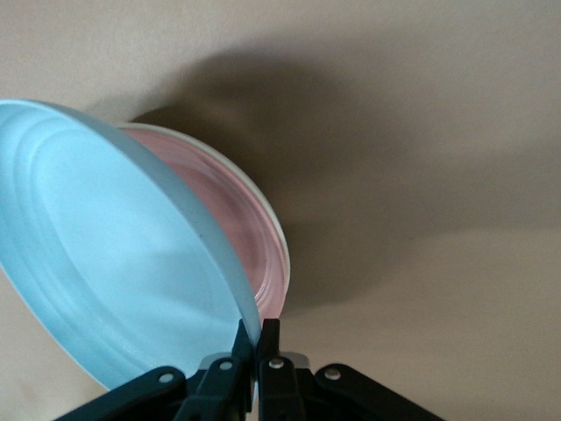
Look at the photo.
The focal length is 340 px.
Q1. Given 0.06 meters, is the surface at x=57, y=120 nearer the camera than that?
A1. No

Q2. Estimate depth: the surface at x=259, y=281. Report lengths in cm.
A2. 22.6

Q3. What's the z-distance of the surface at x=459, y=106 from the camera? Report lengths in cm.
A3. 17.6

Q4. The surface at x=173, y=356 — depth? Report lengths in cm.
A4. 20.3

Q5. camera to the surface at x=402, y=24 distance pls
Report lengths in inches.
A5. 6.5

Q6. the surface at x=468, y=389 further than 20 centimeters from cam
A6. Yes

